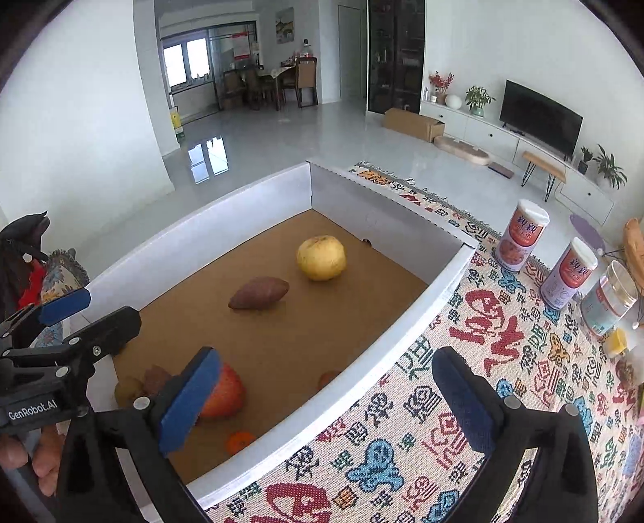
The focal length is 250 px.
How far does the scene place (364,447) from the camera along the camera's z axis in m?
0.199

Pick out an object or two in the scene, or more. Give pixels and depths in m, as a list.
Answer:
- patterned woven cloth (417,430): 0.206 m
- yellow pear (321,257): 0.323 m
- red apple (226,393): 0.198 m
- white-walled box (191,236): 0.328 m
- sweet potato (259,298): 0.301 m

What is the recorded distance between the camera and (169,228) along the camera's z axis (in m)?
0.299

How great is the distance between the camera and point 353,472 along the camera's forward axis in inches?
7.12

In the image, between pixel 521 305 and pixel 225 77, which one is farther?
pixel 225 77

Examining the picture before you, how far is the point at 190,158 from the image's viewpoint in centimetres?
222.8

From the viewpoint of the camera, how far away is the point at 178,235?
1.020ft

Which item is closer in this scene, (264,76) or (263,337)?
(263,337)

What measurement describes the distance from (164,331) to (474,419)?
14.28 inches

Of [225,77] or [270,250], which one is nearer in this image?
[270,250]

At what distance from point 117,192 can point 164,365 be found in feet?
5.820

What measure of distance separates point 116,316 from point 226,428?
18.8 centimetres

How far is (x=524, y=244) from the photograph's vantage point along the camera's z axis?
1.025ft

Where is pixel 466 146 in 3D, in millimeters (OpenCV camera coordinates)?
(1489, -1226, 2103)

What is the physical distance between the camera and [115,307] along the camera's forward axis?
0.903 feet

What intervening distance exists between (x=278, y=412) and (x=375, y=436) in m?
0.105

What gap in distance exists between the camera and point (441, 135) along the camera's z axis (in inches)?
89.12

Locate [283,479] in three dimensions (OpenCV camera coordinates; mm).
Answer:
(-39, 215, 176)
